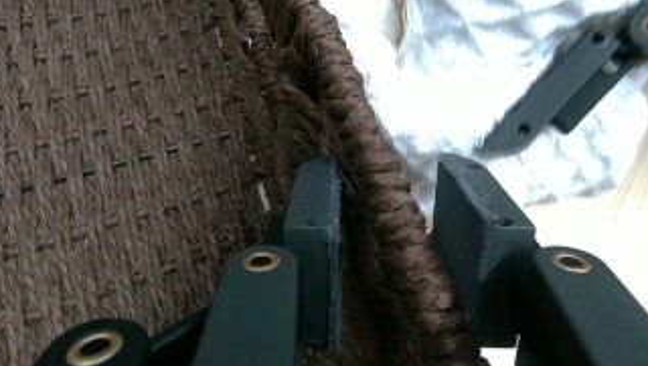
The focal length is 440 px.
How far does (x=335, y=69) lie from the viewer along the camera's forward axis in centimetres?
10.2

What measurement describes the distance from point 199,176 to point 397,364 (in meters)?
0.144

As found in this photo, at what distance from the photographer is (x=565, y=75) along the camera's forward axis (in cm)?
10.0

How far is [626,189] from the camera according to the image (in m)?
0.231

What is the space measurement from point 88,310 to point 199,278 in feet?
0.141

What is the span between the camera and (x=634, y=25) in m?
0.093

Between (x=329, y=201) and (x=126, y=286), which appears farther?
(x=126, y=286)

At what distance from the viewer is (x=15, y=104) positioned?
8.49 inches

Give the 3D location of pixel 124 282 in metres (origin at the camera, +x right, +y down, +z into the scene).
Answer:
(-0.082, 0.041, 0.187)

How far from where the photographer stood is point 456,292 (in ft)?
0.266

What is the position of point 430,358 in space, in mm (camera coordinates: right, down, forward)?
(19, 31, 77)

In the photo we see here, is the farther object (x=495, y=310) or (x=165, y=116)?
(x=165, y=116)

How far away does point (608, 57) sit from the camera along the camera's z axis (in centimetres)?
9.8

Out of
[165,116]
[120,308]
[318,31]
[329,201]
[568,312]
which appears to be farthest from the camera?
[165,116]

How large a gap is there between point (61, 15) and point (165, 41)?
5.7cm

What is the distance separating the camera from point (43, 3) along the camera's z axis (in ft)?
0.784

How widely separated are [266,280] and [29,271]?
0.536ft

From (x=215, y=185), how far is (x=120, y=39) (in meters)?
0.099

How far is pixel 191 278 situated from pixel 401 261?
13.0cm

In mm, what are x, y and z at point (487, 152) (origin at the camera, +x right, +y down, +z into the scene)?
(38, -7, 101)

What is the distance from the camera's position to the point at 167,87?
0.224 meters

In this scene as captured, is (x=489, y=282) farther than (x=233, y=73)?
No

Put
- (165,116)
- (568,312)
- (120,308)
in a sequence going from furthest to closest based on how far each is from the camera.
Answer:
(165,116) → (120,308) → (568,312)
